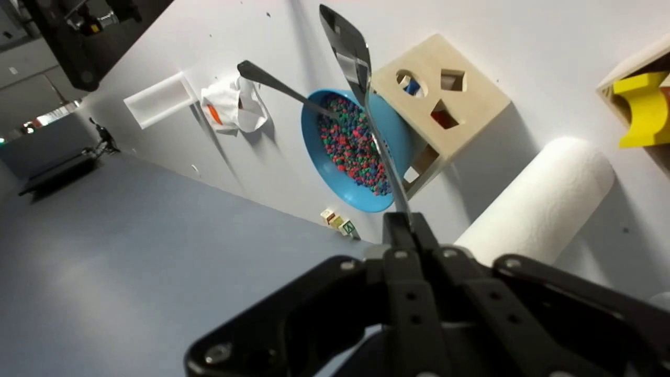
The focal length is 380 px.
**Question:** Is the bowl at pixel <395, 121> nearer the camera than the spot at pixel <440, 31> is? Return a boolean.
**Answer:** true

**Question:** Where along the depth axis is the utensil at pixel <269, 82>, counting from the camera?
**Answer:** approx. 1.6 feet

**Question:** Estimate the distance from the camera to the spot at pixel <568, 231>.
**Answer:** approx. 1.3 feet

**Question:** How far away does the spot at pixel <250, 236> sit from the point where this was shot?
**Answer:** approx. 4.7 feet

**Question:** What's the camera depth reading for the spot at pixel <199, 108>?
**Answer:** approx. 4.9 feet

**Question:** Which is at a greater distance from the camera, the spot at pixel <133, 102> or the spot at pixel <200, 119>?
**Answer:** the spot at pixel <200, 119>

